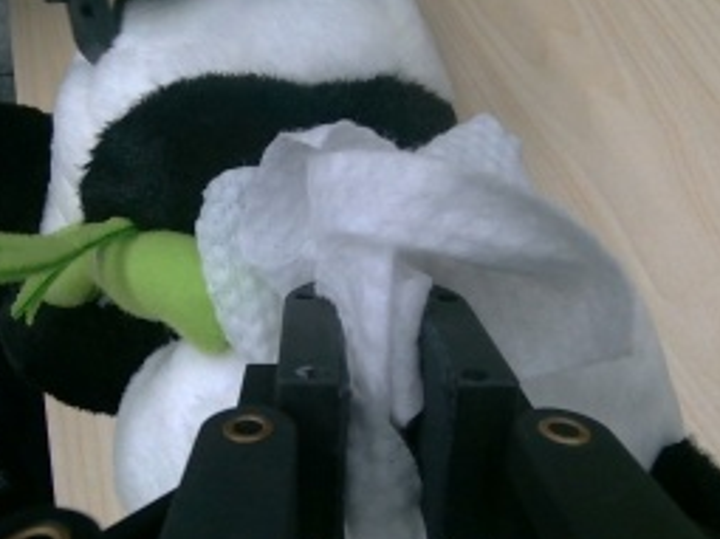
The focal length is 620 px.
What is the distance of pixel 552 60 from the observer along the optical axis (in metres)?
0.273

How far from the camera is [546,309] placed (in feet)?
0.392

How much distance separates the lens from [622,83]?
0.265 m

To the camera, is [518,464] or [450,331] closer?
[518,464]

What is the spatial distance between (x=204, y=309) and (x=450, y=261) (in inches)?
1.94

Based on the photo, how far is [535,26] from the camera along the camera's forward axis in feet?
0.926

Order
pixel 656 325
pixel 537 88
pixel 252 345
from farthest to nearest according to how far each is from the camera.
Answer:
1. pixel 537 88
2. pixel 656 325
3. pixel 252 345

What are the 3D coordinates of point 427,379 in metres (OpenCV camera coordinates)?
(0.009, 0.015, 0.086)

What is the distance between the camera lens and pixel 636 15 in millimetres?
280

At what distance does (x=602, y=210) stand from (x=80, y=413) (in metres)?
0.212

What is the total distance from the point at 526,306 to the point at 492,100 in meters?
0.170

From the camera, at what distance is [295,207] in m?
0.109

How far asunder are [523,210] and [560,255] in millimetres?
12

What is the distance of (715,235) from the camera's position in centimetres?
23.2

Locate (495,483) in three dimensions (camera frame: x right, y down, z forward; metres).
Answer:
(0.016, 0.026, 0.076)

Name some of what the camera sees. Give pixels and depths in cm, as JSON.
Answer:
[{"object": "white tissue", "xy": [416, 215], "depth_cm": 10.2}]

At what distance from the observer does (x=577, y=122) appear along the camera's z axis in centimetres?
25.9

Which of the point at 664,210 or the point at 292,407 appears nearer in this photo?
the point at 292,407
